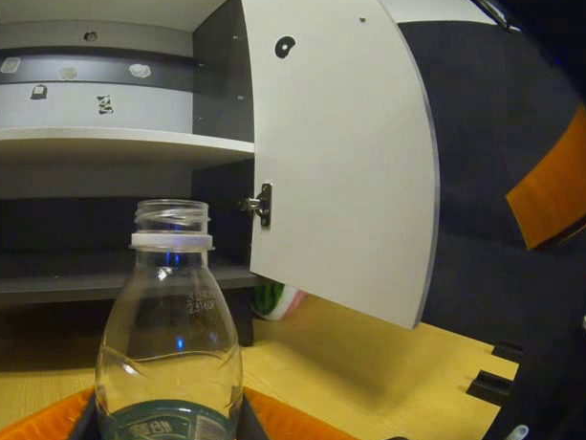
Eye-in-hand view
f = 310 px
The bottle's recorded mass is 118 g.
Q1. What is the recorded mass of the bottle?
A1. The bottle's recorded mass is 118 g.

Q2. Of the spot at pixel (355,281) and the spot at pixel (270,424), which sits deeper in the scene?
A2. spot at pixel (355,281)

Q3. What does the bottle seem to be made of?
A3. Clear plastic

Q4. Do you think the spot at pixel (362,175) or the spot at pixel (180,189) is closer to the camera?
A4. spot at pixel (362,175)

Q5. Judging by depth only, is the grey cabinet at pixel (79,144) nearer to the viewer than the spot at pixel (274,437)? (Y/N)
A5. N

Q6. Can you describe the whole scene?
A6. A clear, uncapped bottle with a green label is in the foreground, with orange gripper parts around its lower end. Behind it is a shelf unit with a pale door standing open, above a yellowish wood-toned surface. Dark panels fill the right side of the background.

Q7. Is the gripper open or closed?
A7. The gripper looks partly open, with its fingers on either side of the bottle.

